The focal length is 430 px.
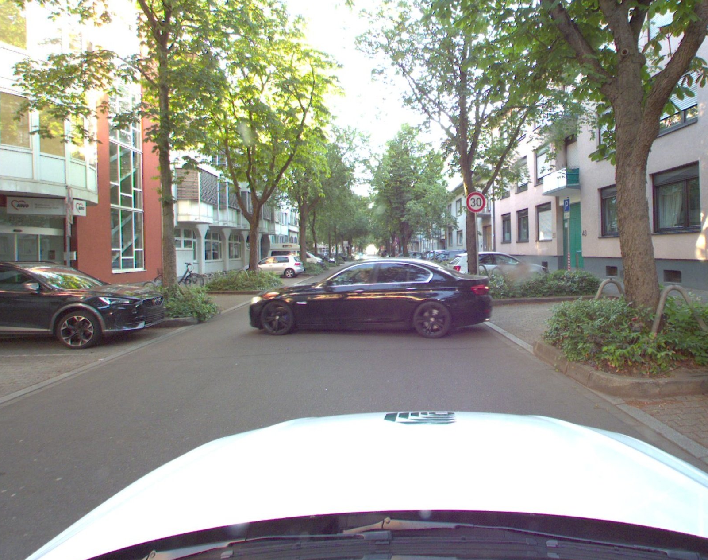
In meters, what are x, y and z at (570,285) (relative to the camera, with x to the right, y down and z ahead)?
(6.44, 0.19, 11.93)

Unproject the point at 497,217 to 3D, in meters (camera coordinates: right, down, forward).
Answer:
(10.44, -4.40, 29.38)

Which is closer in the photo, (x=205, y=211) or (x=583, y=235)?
(x=583, y=235)

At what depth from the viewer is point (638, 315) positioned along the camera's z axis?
4807mm

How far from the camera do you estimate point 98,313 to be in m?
8.40

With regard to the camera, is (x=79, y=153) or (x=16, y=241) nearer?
(x=16, y=241)

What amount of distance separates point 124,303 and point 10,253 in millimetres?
12341

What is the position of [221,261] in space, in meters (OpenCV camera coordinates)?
(-9.34, -1.43, 33.24)

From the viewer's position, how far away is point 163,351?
7.80 meters

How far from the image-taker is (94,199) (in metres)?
16.5

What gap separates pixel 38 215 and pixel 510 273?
15.2 metres

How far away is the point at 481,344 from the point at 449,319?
93 cm

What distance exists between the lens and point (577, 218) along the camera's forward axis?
1808 centimetres

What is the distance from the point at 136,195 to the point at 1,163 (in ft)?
29.4

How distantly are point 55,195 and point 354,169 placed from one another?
64.4 ft

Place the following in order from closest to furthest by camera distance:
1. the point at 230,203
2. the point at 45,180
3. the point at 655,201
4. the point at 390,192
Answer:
the point at 655,201 < the point at 45,180 < the point at 230,203 < the point at 390,192

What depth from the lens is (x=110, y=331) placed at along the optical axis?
335 inches

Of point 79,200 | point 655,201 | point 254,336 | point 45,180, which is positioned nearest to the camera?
point 254,336

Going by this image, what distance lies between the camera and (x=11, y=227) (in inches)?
605

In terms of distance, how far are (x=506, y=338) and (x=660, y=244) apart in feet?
28.7

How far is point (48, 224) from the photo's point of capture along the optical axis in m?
17.7

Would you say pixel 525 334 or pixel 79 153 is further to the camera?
pixel 79 153

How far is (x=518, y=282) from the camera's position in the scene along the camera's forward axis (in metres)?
12.7
